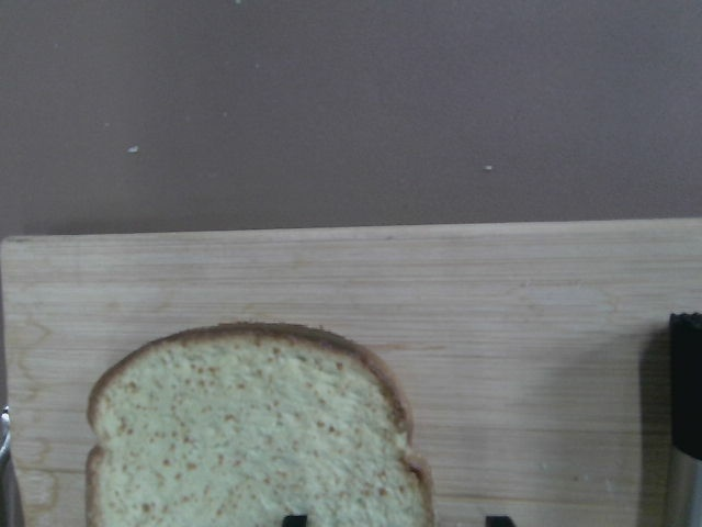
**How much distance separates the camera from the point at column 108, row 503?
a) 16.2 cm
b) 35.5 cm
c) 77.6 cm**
a

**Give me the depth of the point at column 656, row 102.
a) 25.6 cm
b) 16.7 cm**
b

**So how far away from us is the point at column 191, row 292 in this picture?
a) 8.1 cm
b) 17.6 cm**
b

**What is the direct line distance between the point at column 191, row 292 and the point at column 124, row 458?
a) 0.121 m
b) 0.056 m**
b

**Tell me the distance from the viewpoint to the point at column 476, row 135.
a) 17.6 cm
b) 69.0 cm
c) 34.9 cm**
a

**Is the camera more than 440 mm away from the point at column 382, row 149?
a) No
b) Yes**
a

